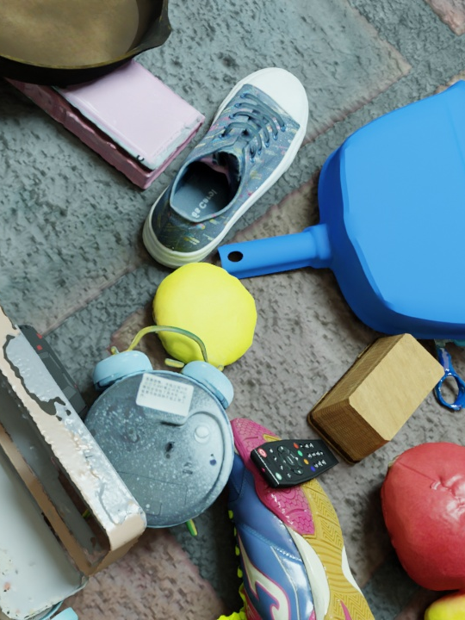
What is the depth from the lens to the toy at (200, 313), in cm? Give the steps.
Edge pixels: (213, 264), (213, 365)
Physical span parallel to the image plane ≈ 8.7 cm
Span in pixels = 365 − 264 = 101 px
Focal length ≈ 790 px
Distance from the camera = focal length × physical span ÷ span in pixels = 790 × 8.7 ÷ 101 = 68.0 cm
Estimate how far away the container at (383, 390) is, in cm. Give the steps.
Edge pixels: (422, 345), (332, 447)
Physical span parallel to the image plane ≈ 11.8 cm
Span in pixels = √((422 − 332)² + (447 − 345)²) = 136 px
Distance from the camera = focal length × physical span ÷ span in pixels = 790 × 11.8 ÷ 136 = 68.5 cm
